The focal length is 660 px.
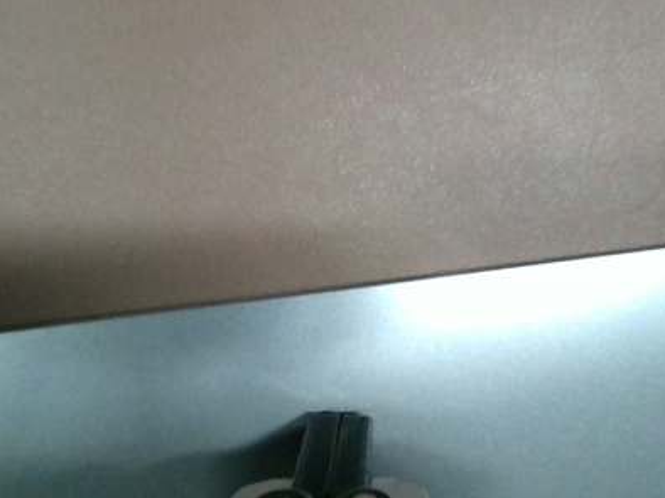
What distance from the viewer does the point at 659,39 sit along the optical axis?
0.175 m

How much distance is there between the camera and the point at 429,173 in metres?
0.173

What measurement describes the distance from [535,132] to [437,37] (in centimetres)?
3.7

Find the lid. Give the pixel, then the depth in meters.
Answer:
(513, 422), 0.175 meters

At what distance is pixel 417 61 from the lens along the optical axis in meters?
0.171

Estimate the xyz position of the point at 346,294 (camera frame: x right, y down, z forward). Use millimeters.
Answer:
(4, 12, 171)

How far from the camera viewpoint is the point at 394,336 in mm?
172

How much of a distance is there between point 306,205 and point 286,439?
6.0cm

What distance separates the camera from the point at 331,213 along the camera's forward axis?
0.565 ft

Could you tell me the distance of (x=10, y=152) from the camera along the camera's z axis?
0.166 m

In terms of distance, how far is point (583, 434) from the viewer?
0.176m

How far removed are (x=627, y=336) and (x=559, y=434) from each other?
33 millimetres

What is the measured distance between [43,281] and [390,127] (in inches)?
3.79

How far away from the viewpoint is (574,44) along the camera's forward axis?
17.4 centimetres

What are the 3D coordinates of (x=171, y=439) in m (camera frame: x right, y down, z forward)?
(-0.040, 0.047, 0.169)
